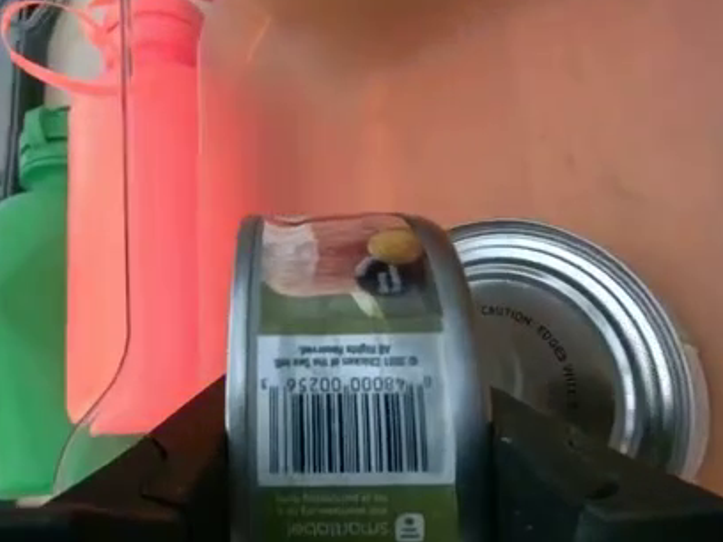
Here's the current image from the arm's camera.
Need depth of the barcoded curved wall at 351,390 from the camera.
Around 7.4 cm.
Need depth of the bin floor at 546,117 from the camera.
Around 17.9 cm.
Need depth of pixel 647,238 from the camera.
Around 15.8 cm.
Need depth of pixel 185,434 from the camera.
Around 7.2 cm.
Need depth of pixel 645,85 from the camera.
Around 16.4 cm.
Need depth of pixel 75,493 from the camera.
Around 5.7 cm.
